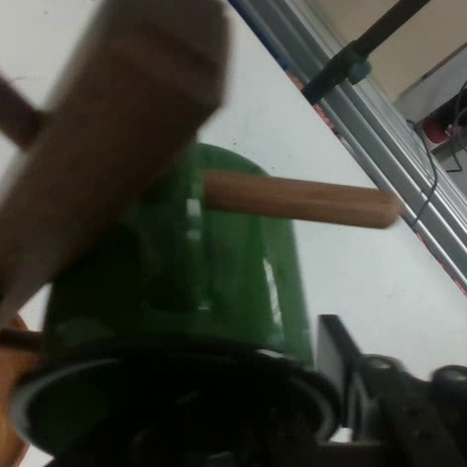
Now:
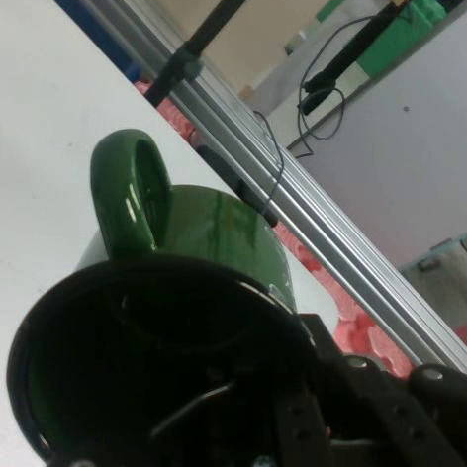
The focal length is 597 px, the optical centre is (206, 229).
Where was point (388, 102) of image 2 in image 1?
out of view
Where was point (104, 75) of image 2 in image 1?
[267, 73]
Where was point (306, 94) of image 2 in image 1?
[463, 105]
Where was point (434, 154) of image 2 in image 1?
out of view
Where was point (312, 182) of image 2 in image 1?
[465, 202]
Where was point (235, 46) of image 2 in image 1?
[397, 49]
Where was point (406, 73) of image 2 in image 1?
out of view
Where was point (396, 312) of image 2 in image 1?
out of view
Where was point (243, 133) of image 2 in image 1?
[395, 143]
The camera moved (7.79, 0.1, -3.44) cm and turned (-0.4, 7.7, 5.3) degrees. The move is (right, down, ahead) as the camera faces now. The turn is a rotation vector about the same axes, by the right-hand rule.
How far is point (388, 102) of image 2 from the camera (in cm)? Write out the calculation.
In image 1: out of view, so can't triangulate
Estimated depth: about 99.2 cm
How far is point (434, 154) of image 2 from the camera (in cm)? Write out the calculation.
In image 1: out of view, so can't triangulate
Estimated depth: about 101.2 cm
